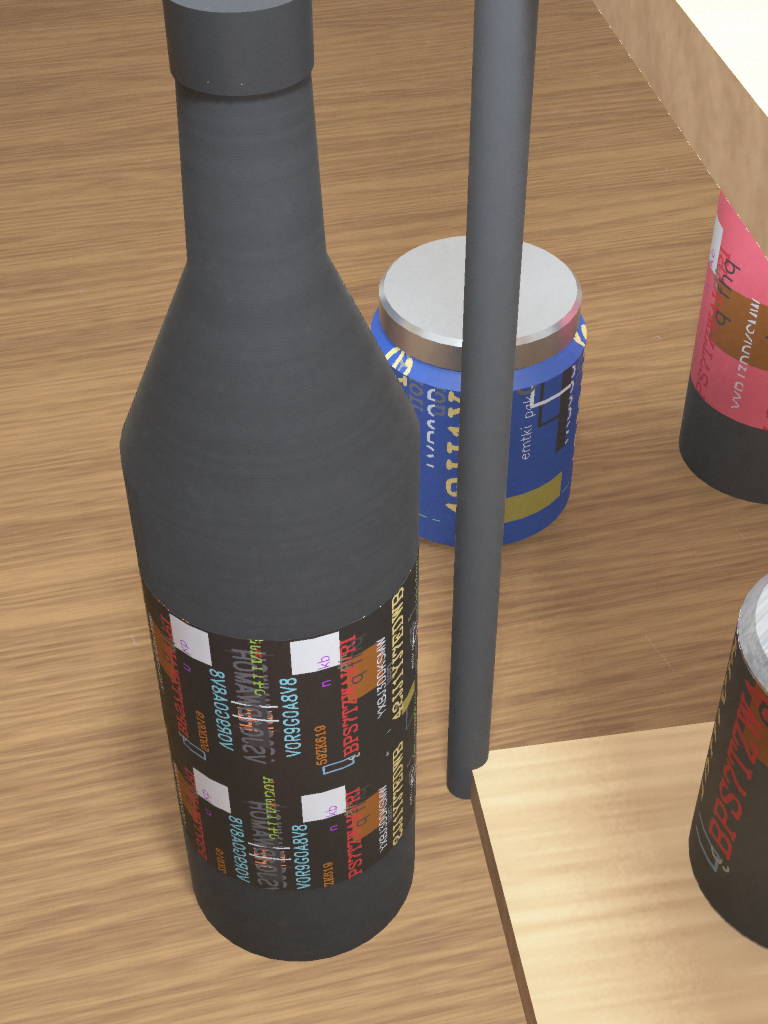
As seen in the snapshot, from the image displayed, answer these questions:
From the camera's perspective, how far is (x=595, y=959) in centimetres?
43.8

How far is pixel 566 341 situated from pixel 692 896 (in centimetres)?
21.2

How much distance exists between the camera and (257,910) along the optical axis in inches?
17.32

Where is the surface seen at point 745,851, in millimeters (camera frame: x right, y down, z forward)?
(106, 100, 417)

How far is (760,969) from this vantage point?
1.427 feet

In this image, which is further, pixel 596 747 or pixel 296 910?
pixel 596 747

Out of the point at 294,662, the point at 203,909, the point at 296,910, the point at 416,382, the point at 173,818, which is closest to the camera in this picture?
the point at 294,662

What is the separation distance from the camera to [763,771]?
0.394 metres

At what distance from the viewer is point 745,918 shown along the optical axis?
1.421 ft

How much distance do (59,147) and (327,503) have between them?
60.8cm

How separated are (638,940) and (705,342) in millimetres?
263

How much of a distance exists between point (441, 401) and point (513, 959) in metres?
0.207

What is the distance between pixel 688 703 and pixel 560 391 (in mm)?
129

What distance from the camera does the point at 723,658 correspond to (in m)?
0.553

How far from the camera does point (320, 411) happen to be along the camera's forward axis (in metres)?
0.327

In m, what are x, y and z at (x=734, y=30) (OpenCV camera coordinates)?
(0.051, -0.070, 0.206)

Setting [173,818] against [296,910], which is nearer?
[296,910]

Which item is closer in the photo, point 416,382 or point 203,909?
point 203,909

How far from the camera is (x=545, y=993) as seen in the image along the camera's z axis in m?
0.429

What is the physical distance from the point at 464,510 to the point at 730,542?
8.82 inches

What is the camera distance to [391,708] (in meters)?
0.397

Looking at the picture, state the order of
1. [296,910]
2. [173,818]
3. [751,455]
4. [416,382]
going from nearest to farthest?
1. [296,910]
2. [173,818]
3. [416,382]
4. [751,455]

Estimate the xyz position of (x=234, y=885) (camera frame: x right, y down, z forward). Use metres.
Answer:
(-0.046, 0.114, 0.436)
